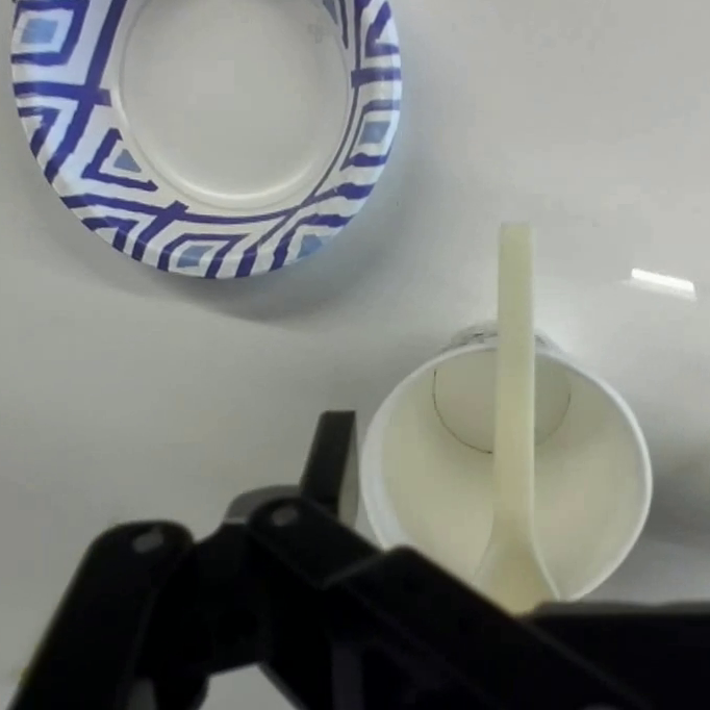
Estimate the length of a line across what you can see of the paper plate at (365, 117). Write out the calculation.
Actual size ≈ 14.7 cm
Opposite edges: (19, 120), (399, 120)
Size in the image = 399 - 19 = 380 px
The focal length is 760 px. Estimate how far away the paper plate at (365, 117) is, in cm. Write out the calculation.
Depth = focal length × actual size / size in the image = 760 × 14.7 / 380 = 29.4 cm
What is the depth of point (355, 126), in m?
0.298
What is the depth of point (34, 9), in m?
0.287
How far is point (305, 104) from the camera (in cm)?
31.8
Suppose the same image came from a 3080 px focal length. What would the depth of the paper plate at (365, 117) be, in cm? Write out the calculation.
Depth = focal length × actual size / size in the image = 3080 × 14.7 / 380 = 119.1 cm
